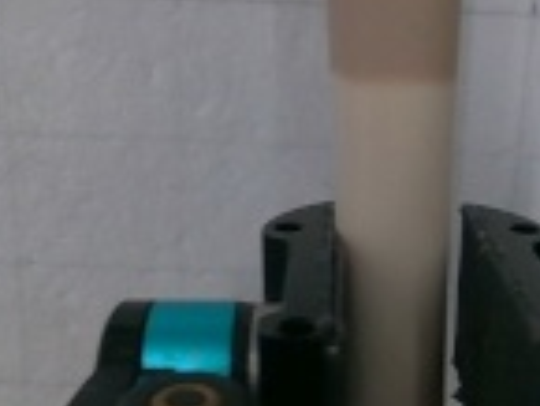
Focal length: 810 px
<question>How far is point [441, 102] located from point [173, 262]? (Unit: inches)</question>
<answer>2.2</answer>
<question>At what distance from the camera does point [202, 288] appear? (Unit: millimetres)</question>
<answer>122</answer>
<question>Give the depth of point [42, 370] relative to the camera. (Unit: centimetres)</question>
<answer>12.6</answer>
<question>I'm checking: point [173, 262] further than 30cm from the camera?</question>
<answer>No.</answer>
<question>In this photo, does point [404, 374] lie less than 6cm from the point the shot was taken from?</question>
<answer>No.</answer>
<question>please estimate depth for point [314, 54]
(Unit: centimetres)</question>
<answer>11.2</answer>
